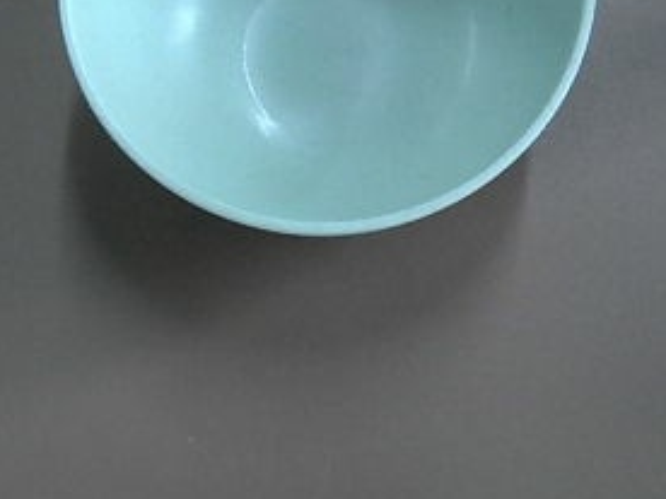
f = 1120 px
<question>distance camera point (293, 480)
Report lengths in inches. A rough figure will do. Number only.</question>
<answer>12</answer>
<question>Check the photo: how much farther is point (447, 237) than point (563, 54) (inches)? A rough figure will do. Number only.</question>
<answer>2</answer>
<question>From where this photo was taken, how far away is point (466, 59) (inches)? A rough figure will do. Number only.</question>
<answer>13</answer>
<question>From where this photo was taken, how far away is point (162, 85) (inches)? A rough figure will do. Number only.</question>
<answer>12</answer>
